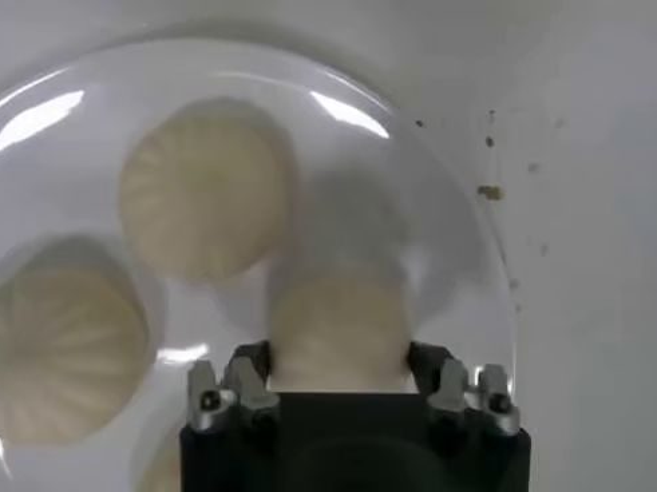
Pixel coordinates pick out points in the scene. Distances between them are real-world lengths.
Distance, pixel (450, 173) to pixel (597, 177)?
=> 10.1 centimetres.
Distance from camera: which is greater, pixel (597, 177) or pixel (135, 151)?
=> Pixel (597, 177).
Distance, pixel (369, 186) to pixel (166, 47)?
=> 11.9 centimetres.
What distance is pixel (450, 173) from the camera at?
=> 23.8 centimetres.
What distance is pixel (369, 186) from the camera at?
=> 23.1 centimetres.
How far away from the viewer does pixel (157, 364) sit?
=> 22.3 centimetres.
